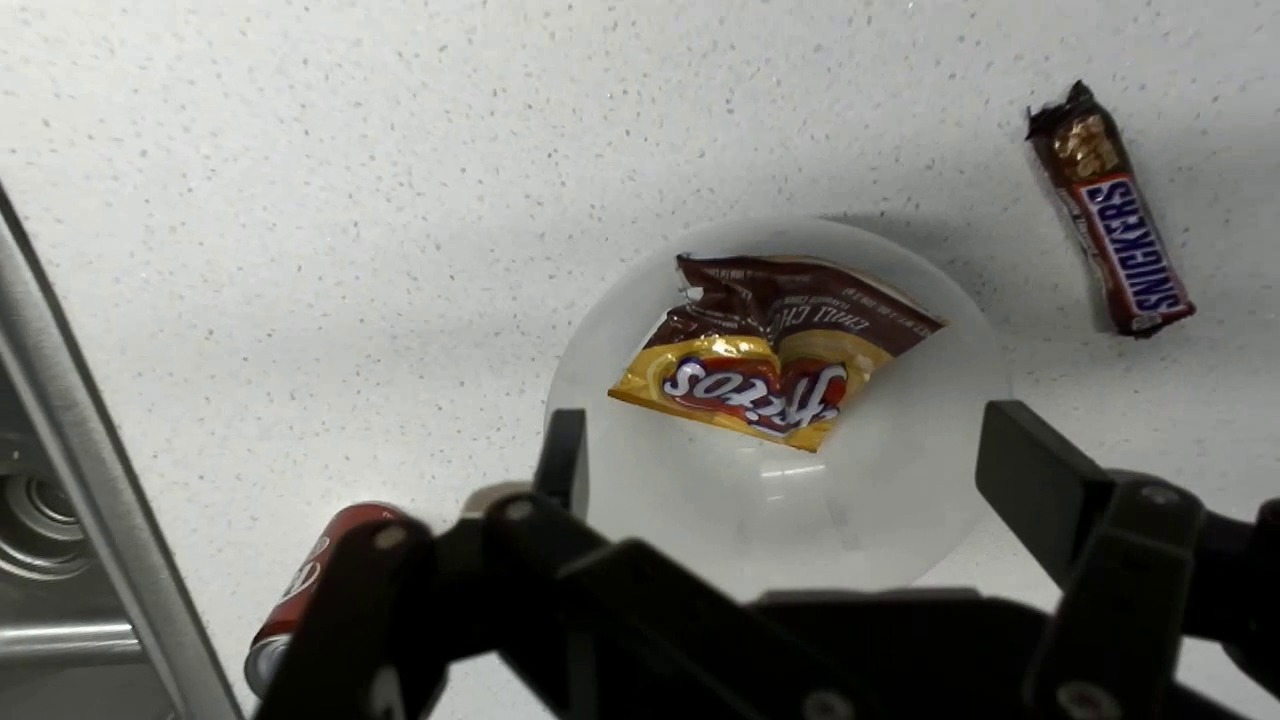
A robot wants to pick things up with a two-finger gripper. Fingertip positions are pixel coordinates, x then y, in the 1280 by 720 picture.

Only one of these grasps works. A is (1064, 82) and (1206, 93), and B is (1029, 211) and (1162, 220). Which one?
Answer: B

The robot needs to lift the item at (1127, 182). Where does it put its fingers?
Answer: [[1052, 247], [1151, 193]]

